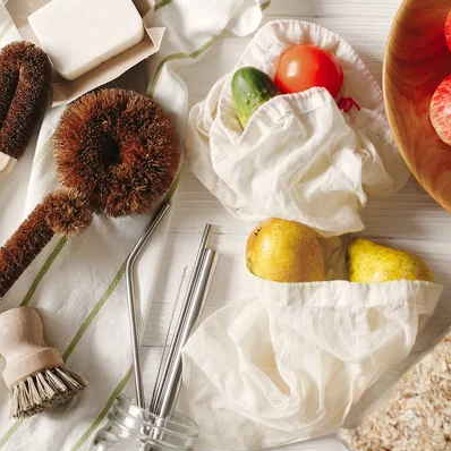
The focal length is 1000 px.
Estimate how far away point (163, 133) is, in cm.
88.3
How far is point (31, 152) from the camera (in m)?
0.930
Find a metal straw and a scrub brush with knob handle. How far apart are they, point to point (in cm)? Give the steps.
Metal straw: pixel (133, 305), depth ≈ 90.4 cm
Scrub brush with knob handle: pixel (31, 364), depth ≈ 86.4 cm
Difference in the image plane ≈ 9.6 cm
Depth difference = 90.4 − 86.4 = 4.0 cm
Distance = √(difference in the image plane² + depth difference²) = √(9.6² + 4.0²) = 10.4 cm
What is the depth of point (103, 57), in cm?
90.1
